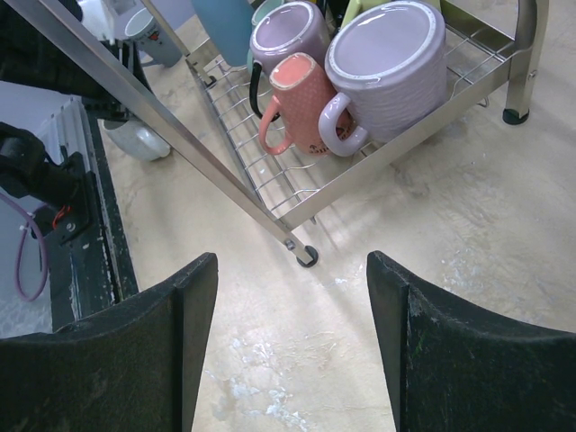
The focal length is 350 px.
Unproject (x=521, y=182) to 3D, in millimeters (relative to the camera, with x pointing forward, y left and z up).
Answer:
(332, -216, 37)

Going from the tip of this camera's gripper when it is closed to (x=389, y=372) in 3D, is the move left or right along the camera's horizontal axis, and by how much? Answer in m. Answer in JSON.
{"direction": "right", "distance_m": 0.033}

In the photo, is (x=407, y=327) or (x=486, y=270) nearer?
(x=407, y=327)

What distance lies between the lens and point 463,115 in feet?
1.265

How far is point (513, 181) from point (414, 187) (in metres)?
0.091

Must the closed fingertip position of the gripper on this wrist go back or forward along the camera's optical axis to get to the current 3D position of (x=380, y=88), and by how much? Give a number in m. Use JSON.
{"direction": "forward", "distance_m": 0.132}

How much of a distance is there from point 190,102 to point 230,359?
439 mm

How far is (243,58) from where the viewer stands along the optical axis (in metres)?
0.505

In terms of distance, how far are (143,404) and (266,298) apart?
1.047 ft

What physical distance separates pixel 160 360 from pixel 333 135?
265 millimetres

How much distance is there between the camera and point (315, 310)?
36.4cm

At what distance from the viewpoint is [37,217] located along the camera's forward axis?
64.8cm

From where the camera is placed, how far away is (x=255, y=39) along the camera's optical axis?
0.374m

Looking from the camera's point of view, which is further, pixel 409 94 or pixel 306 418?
pixel 306 418

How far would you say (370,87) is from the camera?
283 mm

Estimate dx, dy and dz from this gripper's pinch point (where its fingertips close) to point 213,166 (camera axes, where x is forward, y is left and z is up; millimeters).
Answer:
(74, 50, 50)

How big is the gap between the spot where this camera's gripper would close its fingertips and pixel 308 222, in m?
0.262

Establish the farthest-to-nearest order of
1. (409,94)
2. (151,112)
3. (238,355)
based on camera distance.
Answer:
(238,355) > (409,94) > (151,112)

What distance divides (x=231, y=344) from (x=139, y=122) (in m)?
0.338

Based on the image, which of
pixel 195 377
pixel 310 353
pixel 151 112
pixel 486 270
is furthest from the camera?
pixel 310 353

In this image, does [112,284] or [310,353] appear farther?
[112,284]

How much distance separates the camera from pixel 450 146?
0.377 metres

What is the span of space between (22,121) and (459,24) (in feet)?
2.850

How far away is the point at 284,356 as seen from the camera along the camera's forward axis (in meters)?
0.356

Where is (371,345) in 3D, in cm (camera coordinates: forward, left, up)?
(32.8, -7.2, -11.6)

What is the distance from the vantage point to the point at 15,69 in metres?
0.365

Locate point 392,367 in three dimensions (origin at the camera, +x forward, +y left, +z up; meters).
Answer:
(0.112, -0.032, -0.047)
